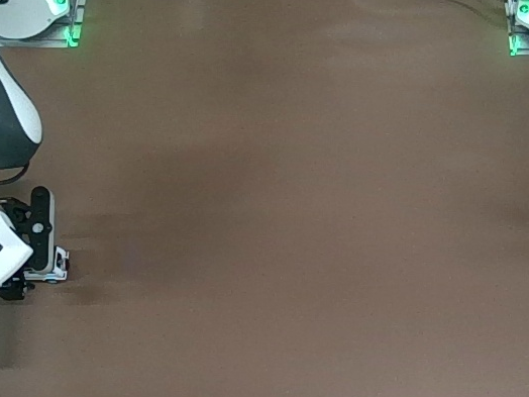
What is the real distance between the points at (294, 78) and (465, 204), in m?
0.388
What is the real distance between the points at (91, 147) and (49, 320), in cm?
32.3
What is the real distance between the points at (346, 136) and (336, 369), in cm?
42.2
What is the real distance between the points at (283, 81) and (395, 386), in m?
0.586
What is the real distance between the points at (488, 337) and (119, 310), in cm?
60.4
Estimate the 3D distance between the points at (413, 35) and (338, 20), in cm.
14.4
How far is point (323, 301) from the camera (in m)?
1.090
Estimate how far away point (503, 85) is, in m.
1.216
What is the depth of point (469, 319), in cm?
107.9
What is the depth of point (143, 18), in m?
1.267
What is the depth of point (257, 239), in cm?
112.5
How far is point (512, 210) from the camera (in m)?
1.142
